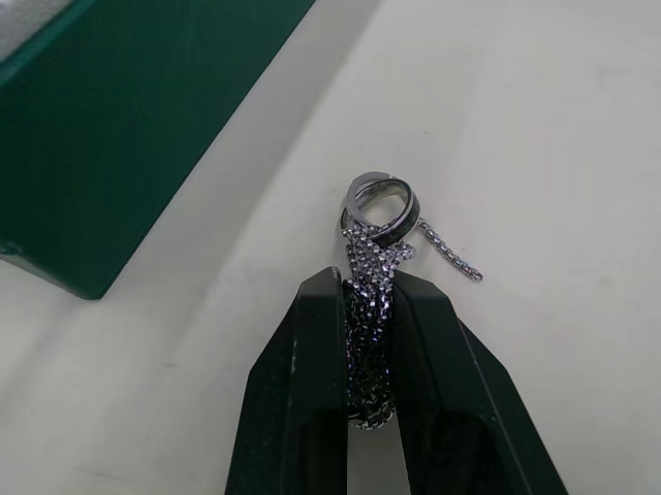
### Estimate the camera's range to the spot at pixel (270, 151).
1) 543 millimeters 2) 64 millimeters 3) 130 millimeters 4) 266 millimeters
3)

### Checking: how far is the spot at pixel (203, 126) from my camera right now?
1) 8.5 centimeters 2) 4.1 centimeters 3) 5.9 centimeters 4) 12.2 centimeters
4)

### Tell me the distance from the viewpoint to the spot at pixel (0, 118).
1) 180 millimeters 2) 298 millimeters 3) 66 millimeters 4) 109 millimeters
3)

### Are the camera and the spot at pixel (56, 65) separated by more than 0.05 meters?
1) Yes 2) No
1)

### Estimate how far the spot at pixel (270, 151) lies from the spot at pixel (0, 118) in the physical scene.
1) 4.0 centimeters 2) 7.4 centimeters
2)

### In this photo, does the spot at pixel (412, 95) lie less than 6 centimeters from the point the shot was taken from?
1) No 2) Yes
1)

